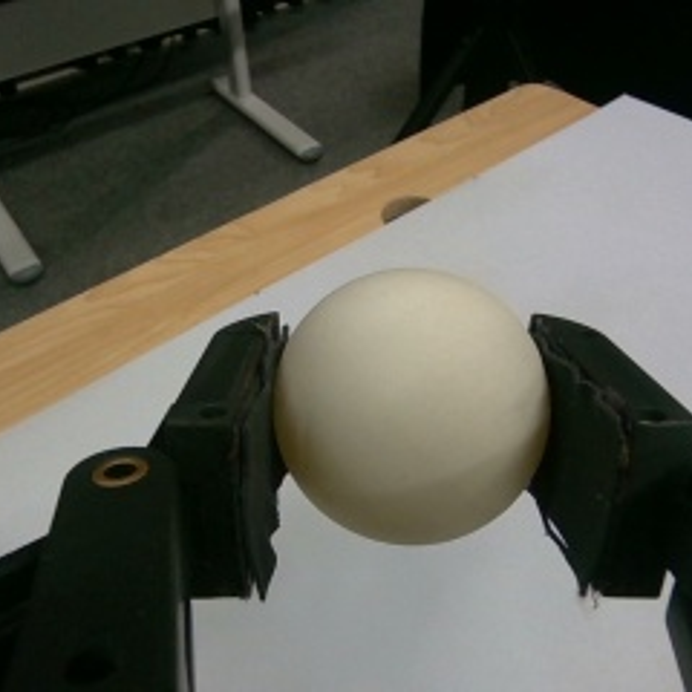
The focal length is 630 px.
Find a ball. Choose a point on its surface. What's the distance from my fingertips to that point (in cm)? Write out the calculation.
Where the fingertips would meet: pixel (403, 382), depth ≈ 11.2 cm
Ball: pixel (410, 390), depth ≈ 8.4 cm
Forward = object depth - fingertip depth = 8.4 - 11.2 = -2.8 cm
Right of the fingertips ≈ -0.2 cm
Down from the fingertips ≈ -0.1 cm
Distance = √(forward² + right² + down²) = √((-2.8)² + (-0.2)² + (-0.1)²) = 2.8 cm
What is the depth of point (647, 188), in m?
0.463
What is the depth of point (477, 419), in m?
0.084
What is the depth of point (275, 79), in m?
1.893
